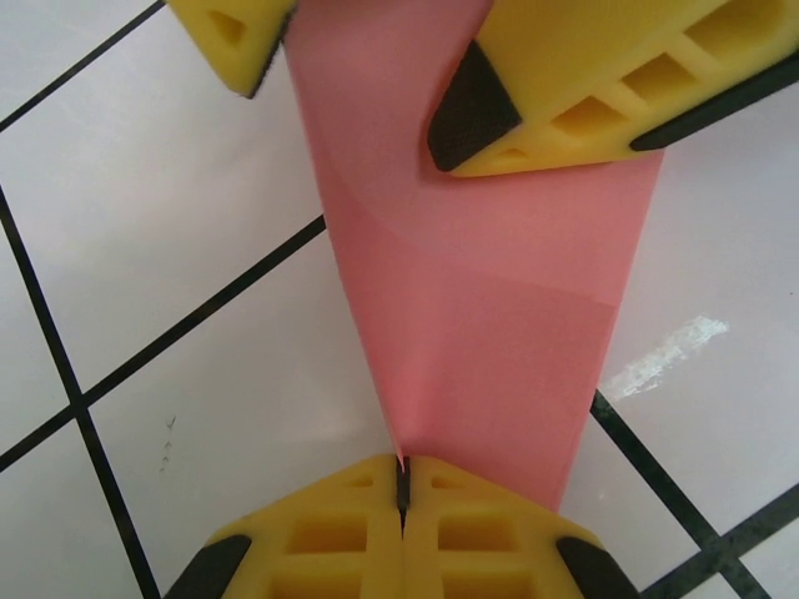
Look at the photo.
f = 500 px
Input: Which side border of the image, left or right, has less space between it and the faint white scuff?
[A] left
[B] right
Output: [B] right
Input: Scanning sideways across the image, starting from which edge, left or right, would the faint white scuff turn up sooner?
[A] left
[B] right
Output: [B] right
